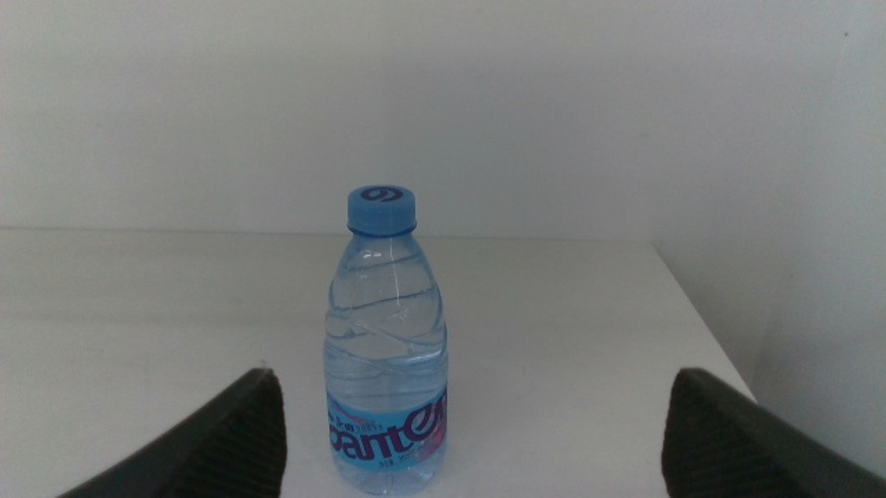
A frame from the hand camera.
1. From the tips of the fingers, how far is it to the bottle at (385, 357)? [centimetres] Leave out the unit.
20.0
